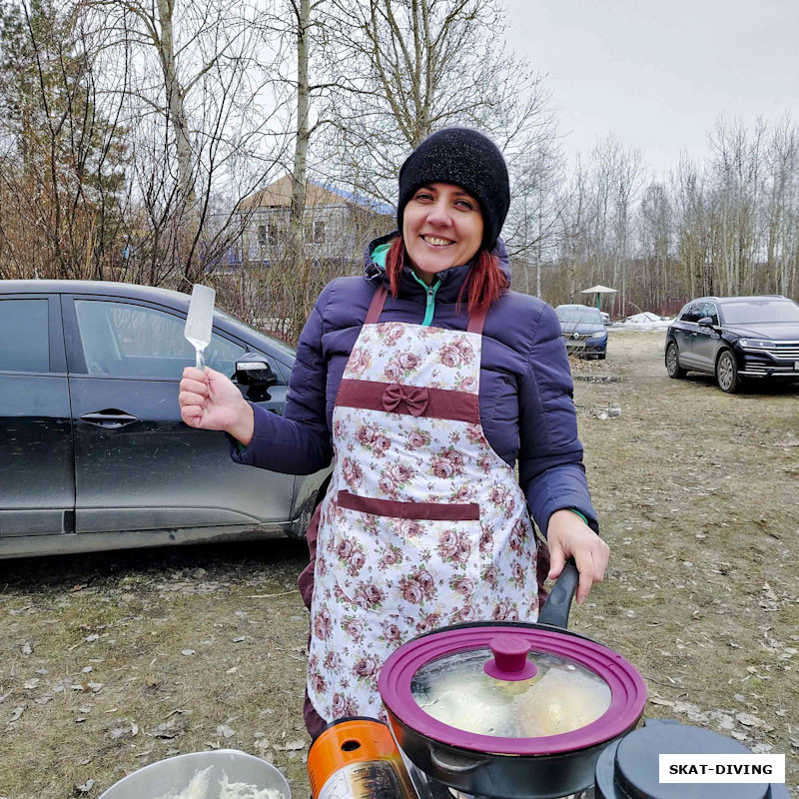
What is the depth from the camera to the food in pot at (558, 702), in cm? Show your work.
Edge pixels: (518, 701), (610, 701)
True size across the line of sight ≈ 12.5 cm
Size in the image = 610 - 518 = 92 px
Focal length ≈ 680 px
Distance = focal length * true size / size in the image = 680 * 12.5 / 92 = 92.4 cm
